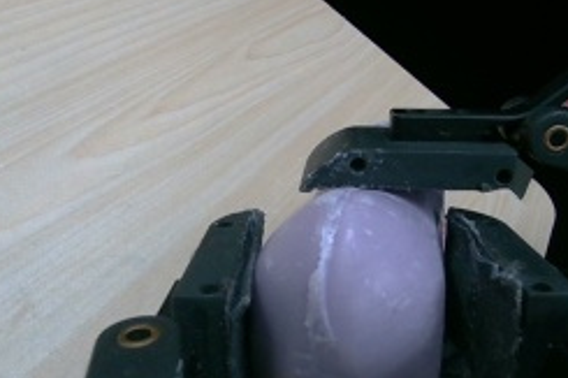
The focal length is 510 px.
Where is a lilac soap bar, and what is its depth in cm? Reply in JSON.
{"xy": [346, 311], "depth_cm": 7.2}
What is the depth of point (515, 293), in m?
0.072
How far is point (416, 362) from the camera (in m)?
0.075
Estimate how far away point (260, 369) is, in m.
0.081
